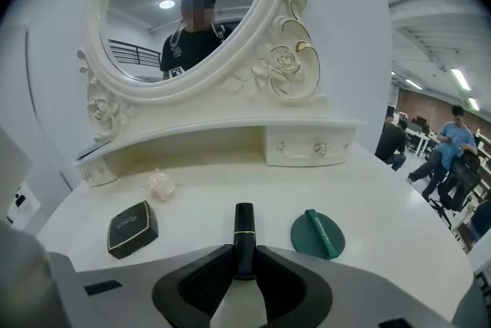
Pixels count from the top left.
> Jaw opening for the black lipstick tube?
It's about 0.8 inches across.
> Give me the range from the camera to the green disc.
It's roughly 4.4 inches from the lens.
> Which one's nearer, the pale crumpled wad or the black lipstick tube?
The closer one is the black lipstick tube.
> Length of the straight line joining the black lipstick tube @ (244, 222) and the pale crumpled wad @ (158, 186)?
Around 5.4 inches.
